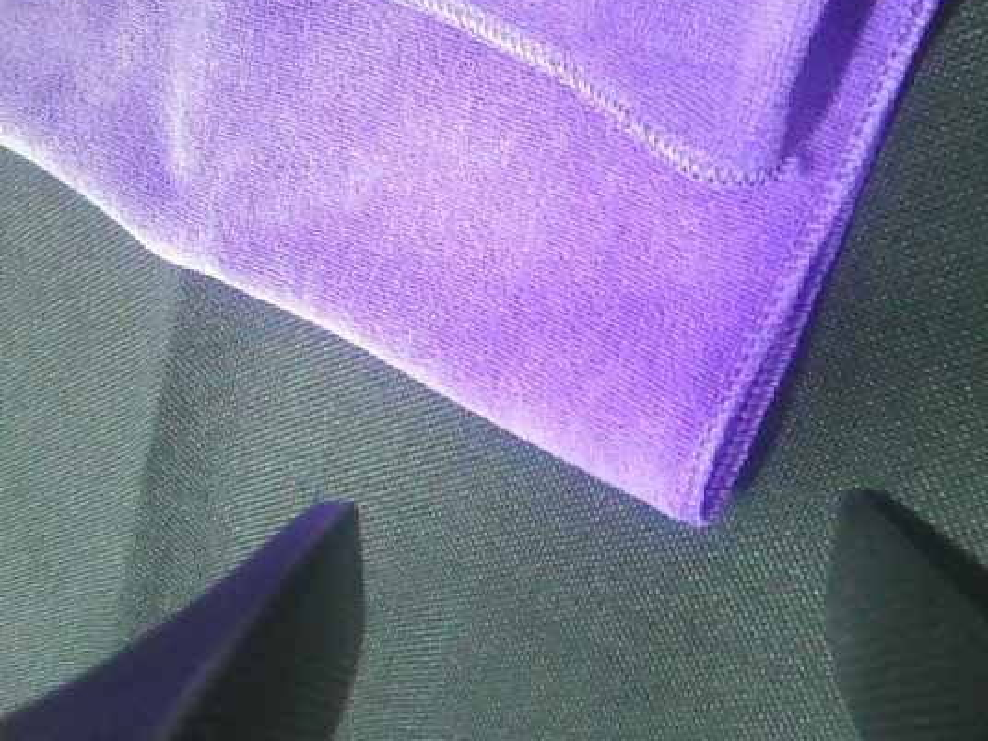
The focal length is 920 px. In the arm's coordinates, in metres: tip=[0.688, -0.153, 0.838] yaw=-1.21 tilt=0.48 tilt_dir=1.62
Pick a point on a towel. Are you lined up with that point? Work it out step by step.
Towel: pixel (463, 192)
Spot straight below the gripper: (761, 392)
Error right in the picture ≈ -0.073 m
Error up in the picture ≈ 0.039 m
Picture right, in the arm's axes = (cos(yaw), sin(yaw)) = (cos(-1.21), sin(-1.21)) = (0.353, -0.936)
Picture up, in the arm's axes = (-sin(yaw), cos(yaw)) = (0.936, 0.353)
Move = error right × picture right + error up × picture up = -0.073 × (0.353, -0.936) + 0.039 × (0.936, 0.353) = (0.011, 0.082) m
New position = tip + move = (0.688, -0.153) + (0.011, 0.082) = (0.699, -0.071) m
Length of the move = √(0.011² + 0.082²) = 0.083 m
Lined up (within 0.02 m)? 0.083 ≥ 0.02, so no
